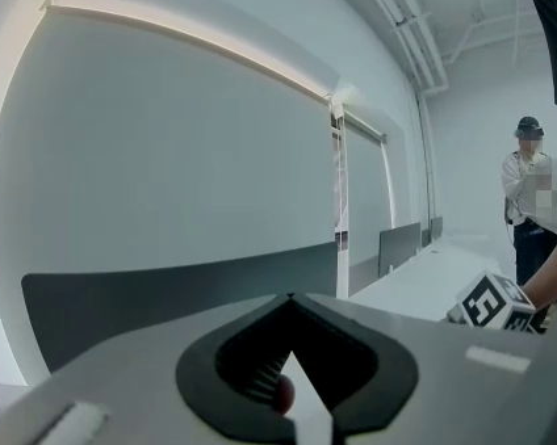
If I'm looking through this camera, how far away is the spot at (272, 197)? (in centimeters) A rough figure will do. It's about 75 centimeters away.
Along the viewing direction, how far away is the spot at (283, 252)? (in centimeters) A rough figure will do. It's roughly 53 centimeters from the lens.
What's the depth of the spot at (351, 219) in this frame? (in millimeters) Close to 1181 millimeters.
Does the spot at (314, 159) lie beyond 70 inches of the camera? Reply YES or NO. NO.
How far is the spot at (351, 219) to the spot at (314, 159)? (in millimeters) About 492 millimeters.
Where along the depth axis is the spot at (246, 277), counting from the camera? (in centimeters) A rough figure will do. The camera is 47 centimeters from the spot at (246, 277).
